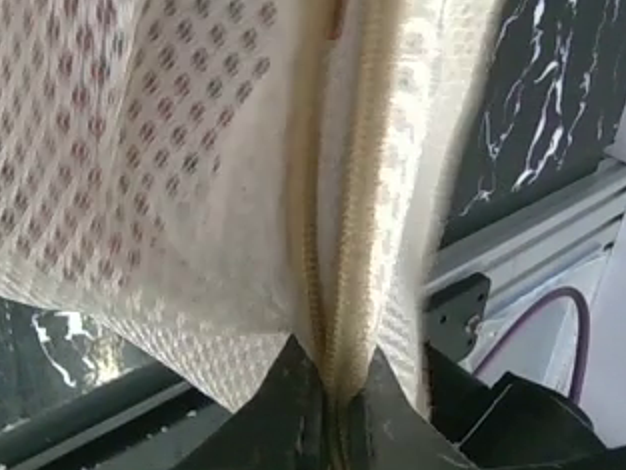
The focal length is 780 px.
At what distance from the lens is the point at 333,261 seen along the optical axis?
130 millimetres

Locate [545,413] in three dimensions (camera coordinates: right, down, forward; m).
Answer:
(0.117, 0.090, 0.387)

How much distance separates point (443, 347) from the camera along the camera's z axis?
51.6 cm

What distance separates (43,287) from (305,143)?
7.6 centimetres

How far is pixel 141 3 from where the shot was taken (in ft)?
0.511

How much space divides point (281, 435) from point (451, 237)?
1.320 ft

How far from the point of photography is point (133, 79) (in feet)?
0.520

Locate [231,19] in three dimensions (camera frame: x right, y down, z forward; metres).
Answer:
(-0.015, -0.041, 0.149)

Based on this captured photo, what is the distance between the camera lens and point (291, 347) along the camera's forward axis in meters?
0.131

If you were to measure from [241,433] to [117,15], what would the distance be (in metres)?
0.098

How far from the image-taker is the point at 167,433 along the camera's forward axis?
1.209 feet

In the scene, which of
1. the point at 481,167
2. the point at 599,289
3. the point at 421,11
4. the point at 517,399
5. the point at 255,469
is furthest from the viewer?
the point at 599,289

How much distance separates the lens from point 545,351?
0.673 m

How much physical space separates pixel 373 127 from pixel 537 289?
505mm

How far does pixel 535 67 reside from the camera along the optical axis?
45.3 cm

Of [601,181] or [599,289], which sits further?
[599,289]

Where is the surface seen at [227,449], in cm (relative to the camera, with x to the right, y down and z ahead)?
(-1.0, 2.4, 8.9)

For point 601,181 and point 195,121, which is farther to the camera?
point 601,181

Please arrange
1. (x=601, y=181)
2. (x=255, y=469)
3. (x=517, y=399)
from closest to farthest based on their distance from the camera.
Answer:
1. (x=255, y=469)
2. (x=517, y=399)
3. (x=601, y=181)

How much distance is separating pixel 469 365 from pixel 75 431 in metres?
0.317

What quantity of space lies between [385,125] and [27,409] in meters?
0.234

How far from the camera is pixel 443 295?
0.492 meters

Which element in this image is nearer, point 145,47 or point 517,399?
point 145,47
